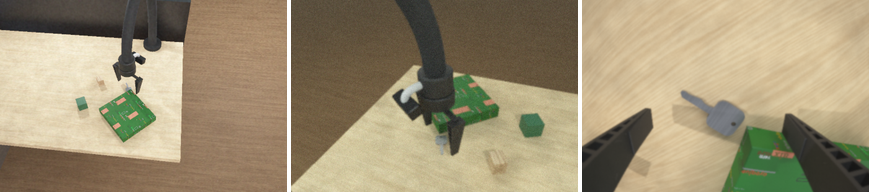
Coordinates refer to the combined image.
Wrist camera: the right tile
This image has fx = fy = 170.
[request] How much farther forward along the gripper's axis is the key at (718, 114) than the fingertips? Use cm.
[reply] 1.4 centimetres.
